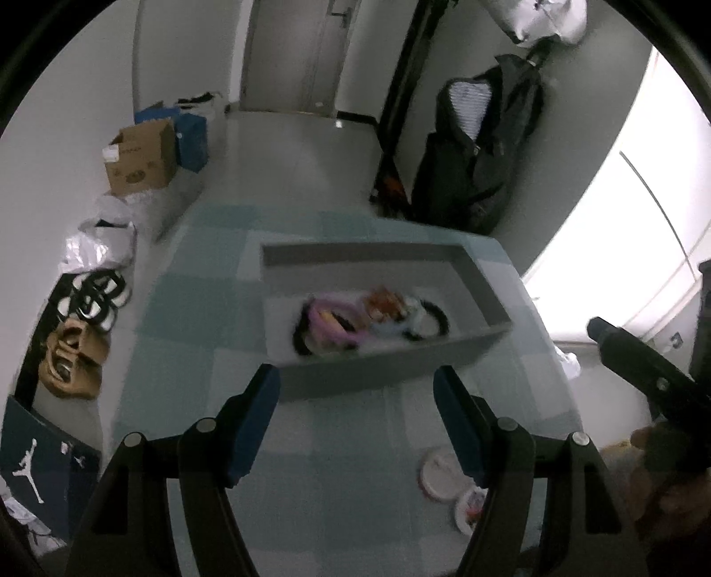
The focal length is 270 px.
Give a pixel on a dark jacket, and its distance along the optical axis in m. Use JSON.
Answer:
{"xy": [484, 147], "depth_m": 0.420}

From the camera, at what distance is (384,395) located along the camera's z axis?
203mm

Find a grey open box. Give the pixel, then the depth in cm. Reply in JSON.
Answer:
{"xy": [478, 279], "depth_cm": 23.0}

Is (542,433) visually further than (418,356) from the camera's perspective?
Yes

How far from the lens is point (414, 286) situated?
10.73 inches

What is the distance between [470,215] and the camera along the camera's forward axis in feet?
1.622

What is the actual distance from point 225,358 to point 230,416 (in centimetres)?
13.0

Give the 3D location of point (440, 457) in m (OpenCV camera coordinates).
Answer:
(0.064, 0.116, 0.176)

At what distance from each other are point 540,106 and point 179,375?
0.703 meters

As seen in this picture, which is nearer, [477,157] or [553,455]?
[553,455]

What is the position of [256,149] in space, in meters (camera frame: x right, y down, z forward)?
(-0.577, -0.898, 1.347)

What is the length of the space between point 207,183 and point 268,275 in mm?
1159

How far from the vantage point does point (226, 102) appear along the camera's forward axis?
1.693m

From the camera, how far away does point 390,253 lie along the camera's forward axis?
232 mm

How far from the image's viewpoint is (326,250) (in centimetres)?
21.1

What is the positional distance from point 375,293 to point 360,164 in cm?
144.0

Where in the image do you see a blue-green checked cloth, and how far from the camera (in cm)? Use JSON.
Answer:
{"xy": [186, 320], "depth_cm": 19.9}

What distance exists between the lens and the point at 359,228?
331 mm

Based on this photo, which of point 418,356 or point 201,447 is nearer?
point 201,447

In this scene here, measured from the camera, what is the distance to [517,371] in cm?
24.2
